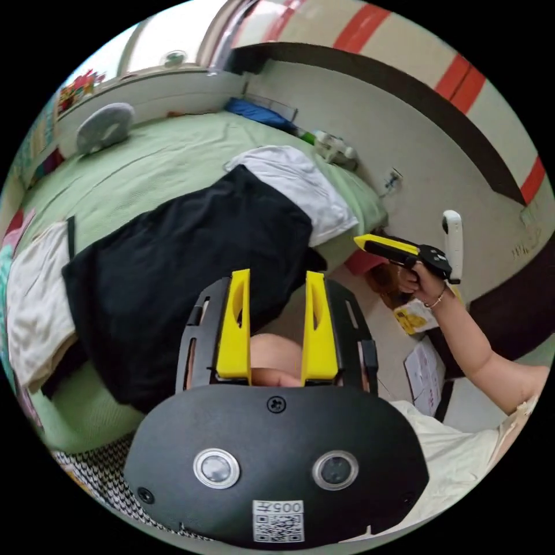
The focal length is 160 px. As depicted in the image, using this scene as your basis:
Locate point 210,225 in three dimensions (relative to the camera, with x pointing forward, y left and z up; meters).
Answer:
(0.435, 0.206, 0.166)

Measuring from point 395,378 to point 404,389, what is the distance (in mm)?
225

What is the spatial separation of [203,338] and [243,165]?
623mm

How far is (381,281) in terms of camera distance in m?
1.38

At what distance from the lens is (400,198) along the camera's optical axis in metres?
1.01

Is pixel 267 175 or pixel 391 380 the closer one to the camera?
pixel 267 175

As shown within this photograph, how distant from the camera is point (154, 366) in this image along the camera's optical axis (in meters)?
0.26

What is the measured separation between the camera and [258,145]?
76.8 cm

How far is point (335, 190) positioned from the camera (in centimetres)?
60.8

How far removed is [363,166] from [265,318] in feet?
4.90

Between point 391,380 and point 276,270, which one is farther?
point 391,380

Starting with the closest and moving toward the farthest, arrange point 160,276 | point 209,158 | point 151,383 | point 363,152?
point 151,383 → point 160,276 → point 209,158 → point 363,152

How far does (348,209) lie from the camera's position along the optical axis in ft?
2.00

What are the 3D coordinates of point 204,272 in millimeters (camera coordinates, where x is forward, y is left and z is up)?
(373, 188, 23)

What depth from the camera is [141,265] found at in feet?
1.06

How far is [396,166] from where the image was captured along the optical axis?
0.90 metres

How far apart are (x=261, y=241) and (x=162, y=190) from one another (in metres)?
0.42

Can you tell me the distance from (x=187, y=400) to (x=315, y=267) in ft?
1.55

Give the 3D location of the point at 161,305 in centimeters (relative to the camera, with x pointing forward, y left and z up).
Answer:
(30.9, 27.3, -5.4)

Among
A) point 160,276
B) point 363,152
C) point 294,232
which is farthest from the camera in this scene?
point 363,152

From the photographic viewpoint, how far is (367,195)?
89.4cm

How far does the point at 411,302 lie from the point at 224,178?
1.67m

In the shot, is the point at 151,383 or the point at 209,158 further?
the point at 209,158
